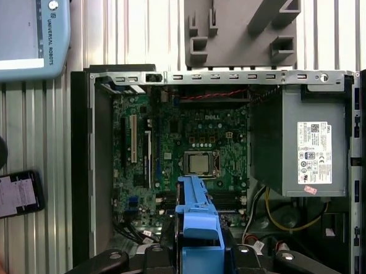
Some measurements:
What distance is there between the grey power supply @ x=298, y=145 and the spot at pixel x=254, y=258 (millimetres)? 231
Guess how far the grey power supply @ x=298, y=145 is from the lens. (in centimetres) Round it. 30
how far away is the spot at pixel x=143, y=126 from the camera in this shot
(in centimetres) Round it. 44
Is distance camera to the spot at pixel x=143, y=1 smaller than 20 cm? no
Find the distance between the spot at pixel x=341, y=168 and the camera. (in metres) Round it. 0.30
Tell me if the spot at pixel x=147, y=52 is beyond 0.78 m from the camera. no
